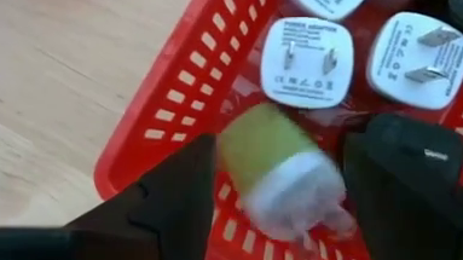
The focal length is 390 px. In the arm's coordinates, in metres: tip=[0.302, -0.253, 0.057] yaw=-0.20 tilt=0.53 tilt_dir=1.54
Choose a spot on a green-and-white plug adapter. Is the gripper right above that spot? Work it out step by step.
Green-and-white plug adapter: pixel (279, 172)
Spot straight below the gripper: (281, 149)
Offset right in the picture ≈ -0.001 m
Offset up in the picture ≈ -0.005 m
Picture right, in the arm's axes = (cos(yaw), sin(yaw)) = (cos(-0.20), sin(-0.20)) = (0.980, -0.199)
Picture up, in the arm's axes = (-sin(yaw), cos(yaw)) = (0.199, 0.980)
Move = offset right × picture right + offset up × picture up = -0.001 × (0.980, -0.199) + (-0.005) × (0.199, 0.980) = (-0.002, -0.005) m
Target = tip + move = (0.302, -0.253) + (-0.002, -0.005) = (0.300, -0.258) m
Length of the move = √((-0.002)² + (-0.005)²) = 0.005 m
Lined up (within 0.02 m)? 0.005 < 0.02, so yes
